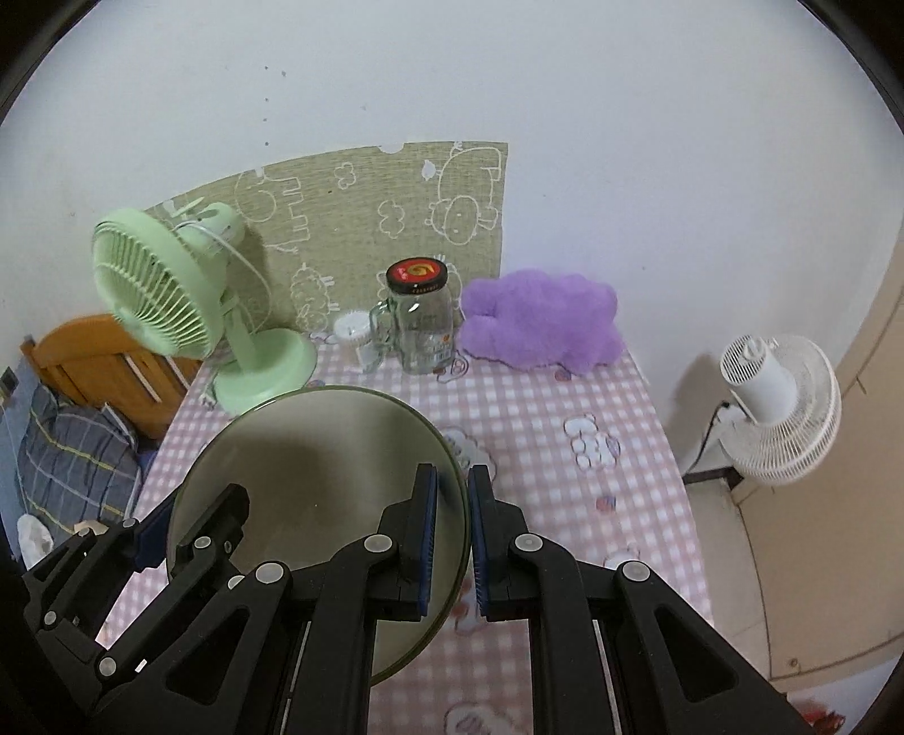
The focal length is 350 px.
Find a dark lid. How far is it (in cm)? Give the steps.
Position in the image: (412, 276)
Endpoints: (386, 280), (447, 271)
Size in the image = √((447 − 386)² + (280 − 271)²) = 62 px
Real size ≈ 6.9 cm
Depth = focal length × real size / size in the image = 350 × 6.9 / 62 = 39.0 cm
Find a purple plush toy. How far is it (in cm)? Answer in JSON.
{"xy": [525, 320], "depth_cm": 42.9}
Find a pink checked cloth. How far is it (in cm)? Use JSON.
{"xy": [469, 682], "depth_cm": 21.9}
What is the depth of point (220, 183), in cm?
34.4
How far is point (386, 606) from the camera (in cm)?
6.6
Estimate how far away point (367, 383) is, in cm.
45.8
